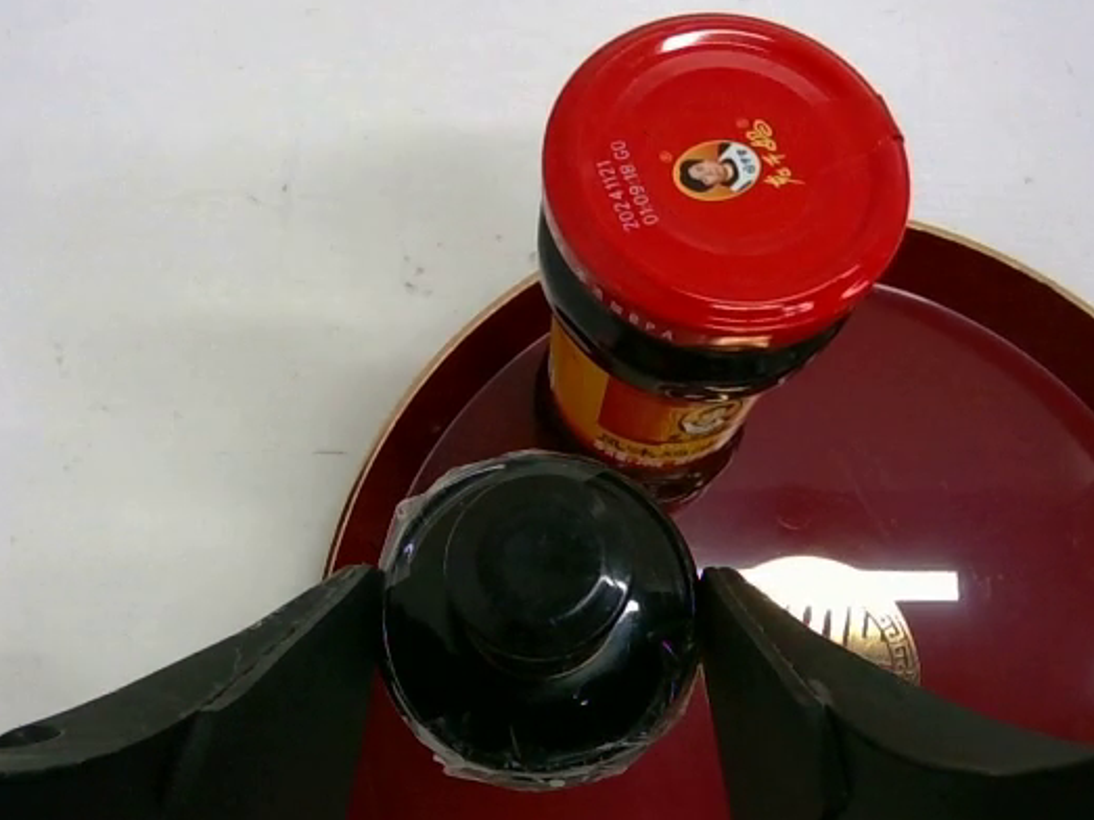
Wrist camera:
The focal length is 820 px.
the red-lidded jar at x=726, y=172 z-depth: 14 cm
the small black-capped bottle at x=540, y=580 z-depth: 12 cm
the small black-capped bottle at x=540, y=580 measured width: 5 cm
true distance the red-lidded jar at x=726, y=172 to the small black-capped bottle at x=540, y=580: 8 cm
